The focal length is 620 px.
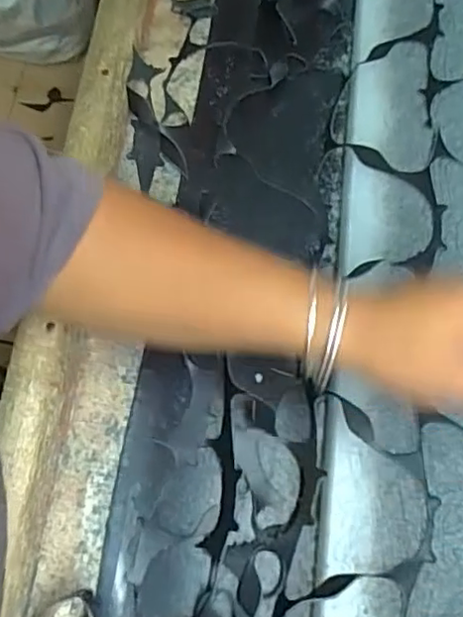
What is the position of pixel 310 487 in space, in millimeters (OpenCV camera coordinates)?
(54, 126, 452)

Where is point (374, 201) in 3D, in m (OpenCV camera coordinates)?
(0.112, -0.086, 0.499)

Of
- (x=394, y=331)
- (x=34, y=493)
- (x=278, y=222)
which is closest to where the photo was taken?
(x=394, y=331)

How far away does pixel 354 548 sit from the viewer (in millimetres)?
421

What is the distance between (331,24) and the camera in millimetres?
594

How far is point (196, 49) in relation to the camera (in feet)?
1.818

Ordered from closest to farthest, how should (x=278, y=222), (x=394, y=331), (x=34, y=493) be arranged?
(x=394, y=331)
(x=34, y=493)
(x=278, y=222)

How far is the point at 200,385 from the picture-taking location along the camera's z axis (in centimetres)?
47.3

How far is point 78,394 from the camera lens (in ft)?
1.480

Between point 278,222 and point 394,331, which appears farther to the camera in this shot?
point 278,222

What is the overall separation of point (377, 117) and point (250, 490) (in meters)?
0.328

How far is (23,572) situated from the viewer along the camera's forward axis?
401 millimetres

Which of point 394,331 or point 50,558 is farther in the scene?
point 50,558

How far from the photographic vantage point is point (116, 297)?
353 mm

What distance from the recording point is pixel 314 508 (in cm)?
44.7

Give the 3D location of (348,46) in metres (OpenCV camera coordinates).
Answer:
(0.112, -0.254, 0.595)

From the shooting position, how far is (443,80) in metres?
0.547

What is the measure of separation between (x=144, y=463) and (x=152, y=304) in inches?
5.70

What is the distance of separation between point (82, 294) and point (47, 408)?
108 millimetres

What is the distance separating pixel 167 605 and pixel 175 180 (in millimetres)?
322

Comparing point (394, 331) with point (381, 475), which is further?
point (381, 475)

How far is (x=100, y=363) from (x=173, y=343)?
0.104m

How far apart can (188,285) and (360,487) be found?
192 mm
